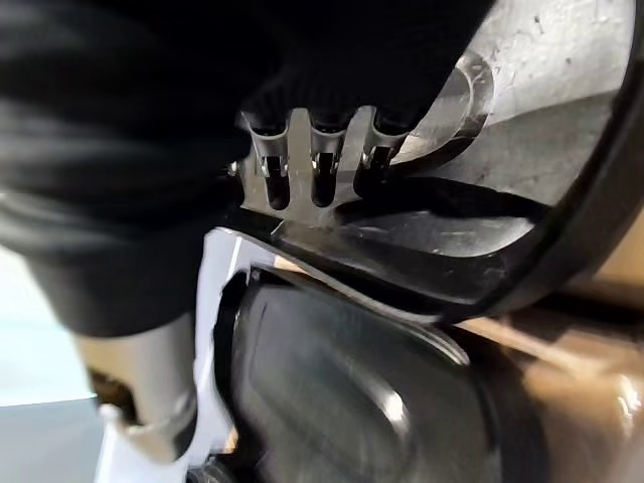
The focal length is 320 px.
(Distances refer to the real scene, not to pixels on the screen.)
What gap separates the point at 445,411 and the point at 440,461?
21 mm

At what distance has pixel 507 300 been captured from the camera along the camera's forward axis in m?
0.119

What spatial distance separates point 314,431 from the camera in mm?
200

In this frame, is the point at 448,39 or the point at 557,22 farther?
the point at 557,22

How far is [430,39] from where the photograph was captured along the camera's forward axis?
0.217 ft

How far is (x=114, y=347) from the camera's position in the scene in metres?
0.074

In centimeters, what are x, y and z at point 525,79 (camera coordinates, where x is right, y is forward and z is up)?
(9.8, 14.1, 7.9)

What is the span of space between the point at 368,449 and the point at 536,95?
0.187 metres

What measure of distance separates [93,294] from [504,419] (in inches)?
5.76

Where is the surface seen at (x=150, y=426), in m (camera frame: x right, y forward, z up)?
(-0.049, 0.100, -0.053)

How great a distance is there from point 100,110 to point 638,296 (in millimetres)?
168

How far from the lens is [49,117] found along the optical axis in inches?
1.92

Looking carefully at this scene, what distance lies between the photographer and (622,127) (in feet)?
0.291

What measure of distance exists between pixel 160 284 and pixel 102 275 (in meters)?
0.011

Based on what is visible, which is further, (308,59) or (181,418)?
(181,418)

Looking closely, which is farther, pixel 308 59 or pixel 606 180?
pixel 606 180

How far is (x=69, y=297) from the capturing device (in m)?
0.065

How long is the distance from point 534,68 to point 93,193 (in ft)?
0.574

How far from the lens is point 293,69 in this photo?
0.071 metres

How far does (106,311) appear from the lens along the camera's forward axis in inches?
2.70

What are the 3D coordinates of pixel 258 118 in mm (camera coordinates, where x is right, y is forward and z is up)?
(-15, 101, 44)

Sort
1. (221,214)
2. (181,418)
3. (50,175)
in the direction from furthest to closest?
(181,418)
(221,214)
(50,175)

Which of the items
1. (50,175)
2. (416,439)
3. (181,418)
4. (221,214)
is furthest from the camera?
(416,439)
